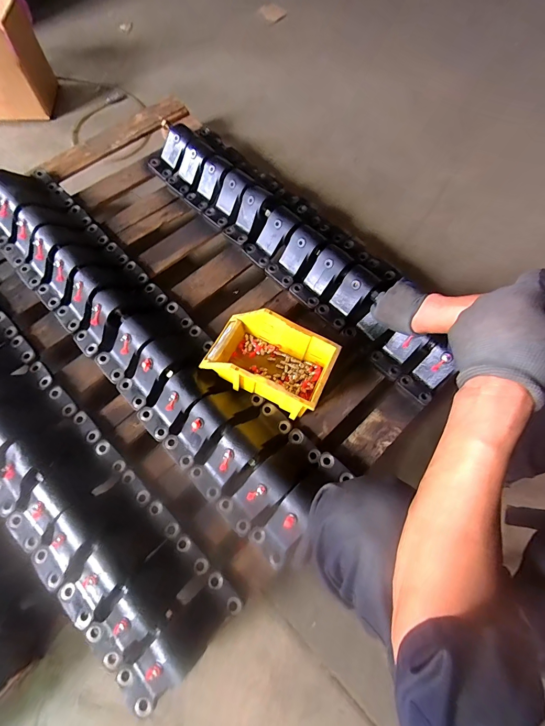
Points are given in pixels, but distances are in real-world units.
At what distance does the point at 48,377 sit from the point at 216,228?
54.6 cm

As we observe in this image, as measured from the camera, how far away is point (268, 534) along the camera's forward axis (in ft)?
2.09

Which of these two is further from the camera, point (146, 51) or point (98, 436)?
point (146, 51)

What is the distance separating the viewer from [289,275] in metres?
0.85

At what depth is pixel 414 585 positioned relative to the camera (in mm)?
280

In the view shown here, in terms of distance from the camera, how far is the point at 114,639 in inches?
23.00

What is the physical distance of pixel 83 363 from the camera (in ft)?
2.53

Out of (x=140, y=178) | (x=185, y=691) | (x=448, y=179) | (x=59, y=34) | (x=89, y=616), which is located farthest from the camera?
(x=59, y=34)

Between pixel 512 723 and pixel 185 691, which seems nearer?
pixel 512 723

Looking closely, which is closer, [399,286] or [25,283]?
[399,286]

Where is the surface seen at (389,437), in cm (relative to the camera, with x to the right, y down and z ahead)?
(24.7, 15.7, 72.7)

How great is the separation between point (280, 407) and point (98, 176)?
107.6 centimetres

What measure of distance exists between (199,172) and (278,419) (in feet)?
2.34

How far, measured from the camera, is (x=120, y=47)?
1.42 meters

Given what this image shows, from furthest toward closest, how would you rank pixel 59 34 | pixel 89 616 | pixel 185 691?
1. pixel 59 34
2. pixel 185 691
3. pixel 89 616

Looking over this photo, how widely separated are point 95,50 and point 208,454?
1774 mm

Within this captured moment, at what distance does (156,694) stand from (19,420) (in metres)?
0.55

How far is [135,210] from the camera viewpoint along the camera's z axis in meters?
0.98

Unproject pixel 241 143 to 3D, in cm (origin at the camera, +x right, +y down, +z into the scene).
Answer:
(-10.6, -74.5, 116.3)

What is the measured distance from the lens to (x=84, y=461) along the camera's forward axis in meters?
0.74

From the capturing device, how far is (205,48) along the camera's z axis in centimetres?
129.6

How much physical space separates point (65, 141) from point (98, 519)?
1256mm

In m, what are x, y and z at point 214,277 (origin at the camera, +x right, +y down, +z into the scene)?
(-0.146, -0.217, 0.868)
